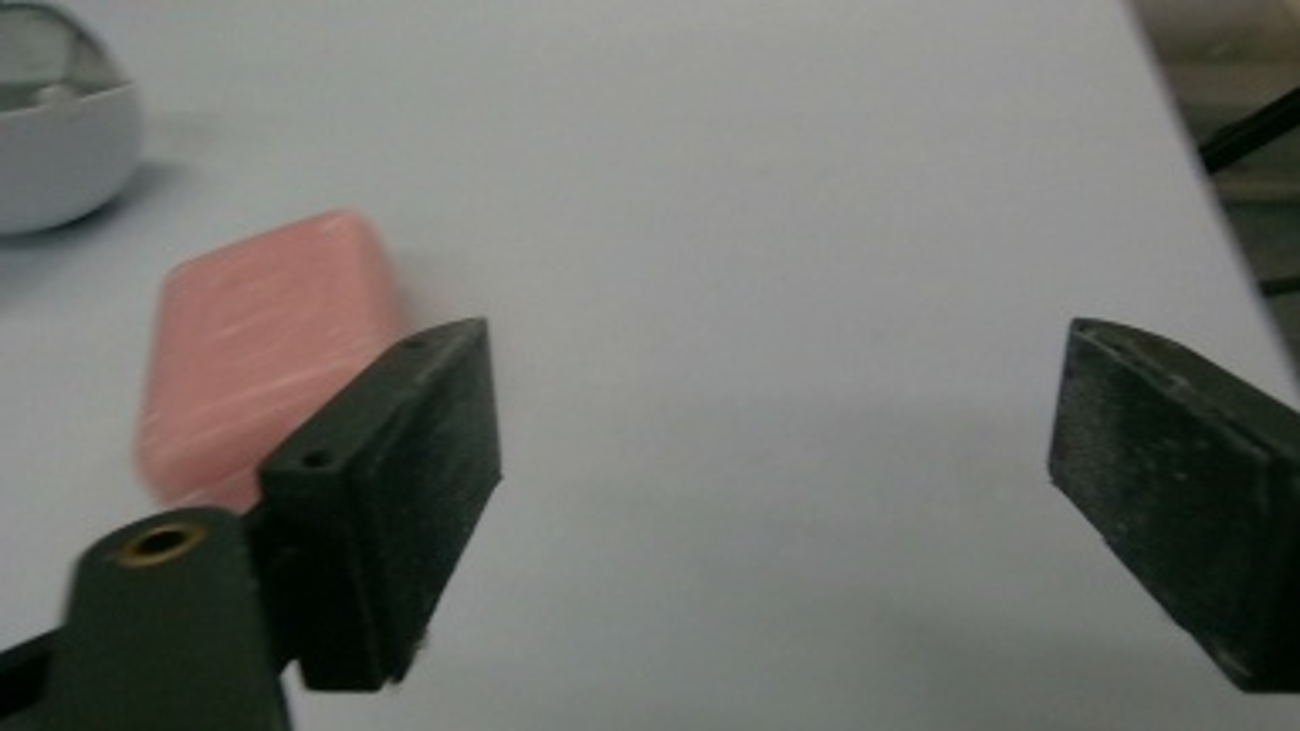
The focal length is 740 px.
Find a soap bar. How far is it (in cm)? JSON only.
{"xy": [262, 353], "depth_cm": 15.5}
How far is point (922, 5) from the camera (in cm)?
31.5
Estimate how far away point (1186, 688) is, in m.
0.113
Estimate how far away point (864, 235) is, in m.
0.203
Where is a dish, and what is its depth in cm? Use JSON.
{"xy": [59, 130], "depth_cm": 24.9}
